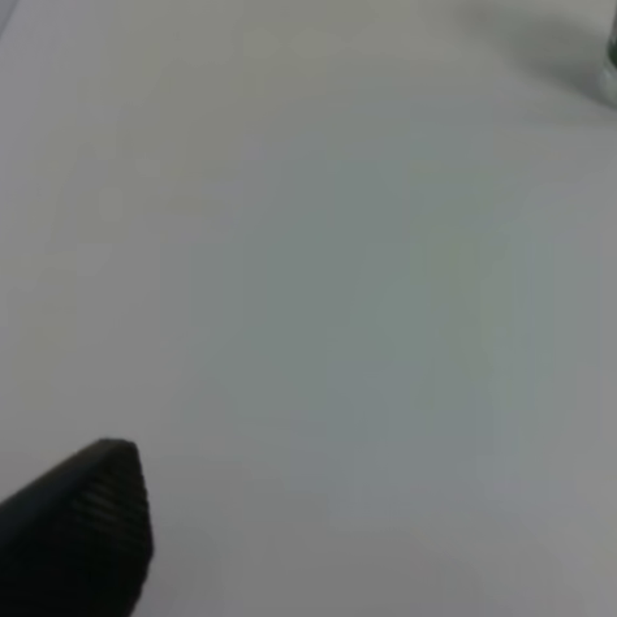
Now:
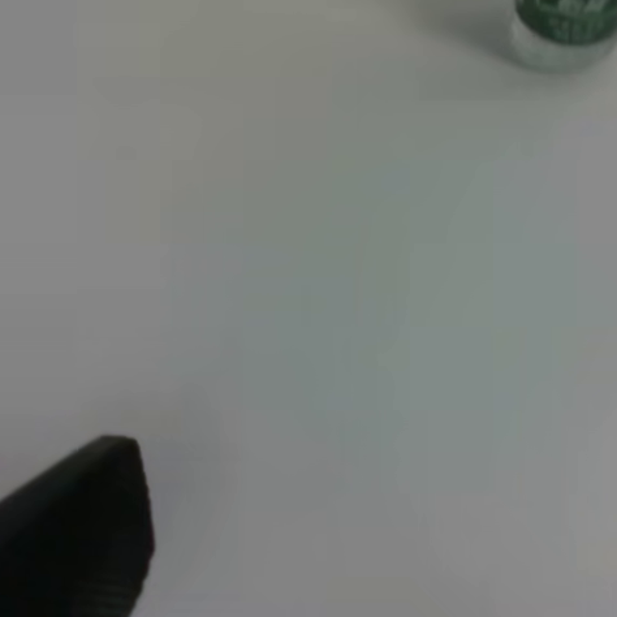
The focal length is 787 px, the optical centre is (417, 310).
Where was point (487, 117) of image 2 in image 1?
[580, 141]
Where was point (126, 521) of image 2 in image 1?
on the gripper
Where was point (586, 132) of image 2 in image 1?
out of view
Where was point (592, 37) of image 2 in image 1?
out of view
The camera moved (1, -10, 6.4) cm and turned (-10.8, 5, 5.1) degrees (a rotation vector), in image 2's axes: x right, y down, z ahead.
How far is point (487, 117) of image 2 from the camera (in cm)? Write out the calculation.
In image 1: (580, 141)
Lens distortion: small
Without the rotation = (580, 141) rotated by (10.8, -5, -5.1) degrees = (494, -31)
Parallax in y = -31 - 117 = -148 px
Pixels from centre = -31 - 310 = -341 px
Depth = (focal length * move down - pixels from centre * move ahead) / parallax = (787 * (-10) - (-341) * 6.4) / (-148) = (-7870 - (-2182.4)) / (-148) = -5687.6 / (-148) = 38.4 cm
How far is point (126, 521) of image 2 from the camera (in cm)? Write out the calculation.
In image 1: it moves with the camera, so can't triangulate
Depth by eye ≈ 11.4 cm
